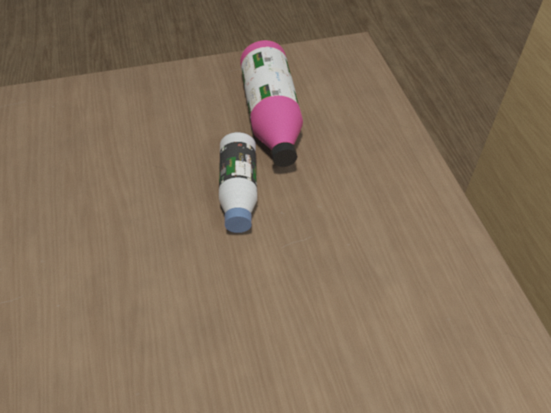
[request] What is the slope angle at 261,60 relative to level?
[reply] 14 degrees
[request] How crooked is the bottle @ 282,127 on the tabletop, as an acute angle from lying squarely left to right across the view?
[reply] 81 degrees
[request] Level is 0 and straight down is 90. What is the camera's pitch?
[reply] 51 degrees
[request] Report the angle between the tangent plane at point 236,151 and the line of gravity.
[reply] 90 degrees
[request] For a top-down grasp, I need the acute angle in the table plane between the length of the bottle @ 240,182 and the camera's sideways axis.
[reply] 88 degrees
